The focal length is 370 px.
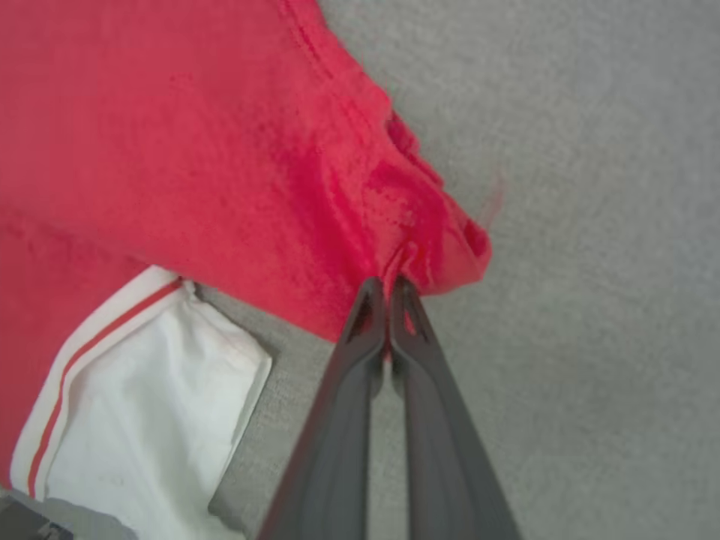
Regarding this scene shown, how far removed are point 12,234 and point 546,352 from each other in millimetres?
257

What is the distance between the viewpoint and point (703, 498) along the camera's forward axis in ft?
0.529

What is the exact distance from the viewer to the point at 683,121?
15.4 cm

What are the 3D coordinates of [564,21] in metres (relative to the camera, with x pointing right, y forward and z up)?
(0.092, 0.155, 0.113)

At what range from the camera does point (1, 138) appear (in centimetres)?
17.0

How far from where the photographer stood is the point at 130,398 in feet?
0.526

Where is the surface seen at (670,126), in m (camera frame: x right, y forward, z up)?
(0.143, 0.154, 0.066)

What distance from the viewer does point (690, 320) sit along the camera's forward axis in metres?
0.157

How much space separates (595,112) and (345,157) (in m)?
0.114

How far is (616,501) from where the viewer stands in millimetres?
164

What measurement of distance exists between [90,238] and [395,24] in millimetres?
167

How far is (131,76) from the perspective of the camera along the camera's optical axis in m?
0.164

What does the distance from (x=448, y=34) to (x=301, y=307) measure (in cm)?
13.6

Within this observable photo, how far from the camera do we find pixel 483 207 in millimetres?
157

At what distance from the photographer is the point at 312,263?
158 mm

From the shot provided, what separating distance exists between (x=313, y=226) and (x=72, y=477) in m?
0.170

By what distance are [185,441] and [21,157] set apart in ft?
0.489

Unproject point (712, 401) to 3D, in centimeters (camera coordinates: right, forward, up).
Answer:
(16.7, 15.8, -6.3)
